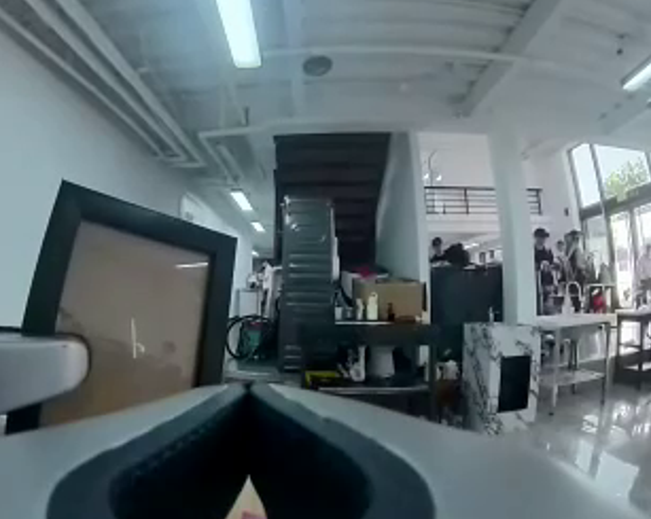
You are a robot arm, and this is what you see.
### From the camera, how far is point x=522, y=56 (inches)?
75.8in

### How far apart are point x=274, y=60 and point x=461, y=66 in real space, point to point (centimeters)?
153.6cm

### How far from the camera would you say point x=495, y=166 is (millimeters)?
2989mm

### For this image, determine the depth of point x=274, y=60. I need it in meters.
2.169m

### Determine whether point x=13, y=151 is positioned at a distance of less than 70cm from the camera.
No

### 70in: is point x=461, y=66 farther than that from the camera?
Yes

